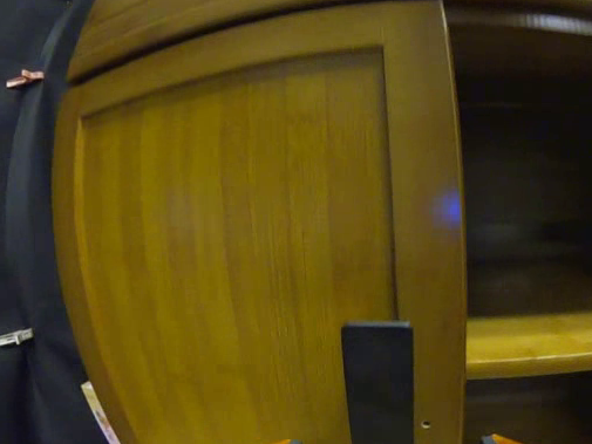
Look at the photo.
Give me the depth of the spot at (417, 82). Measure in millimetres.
165 millimetres
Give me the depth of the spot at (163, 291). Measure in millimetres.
217 millimetres
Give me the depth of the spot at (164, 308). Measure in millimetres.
218 millimetres
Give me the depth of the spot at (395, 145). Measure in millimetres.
169 millimetres
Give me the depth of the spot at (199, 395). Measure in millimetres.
218 millimetres
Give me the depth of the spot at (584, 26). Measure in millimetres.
145 millimetres
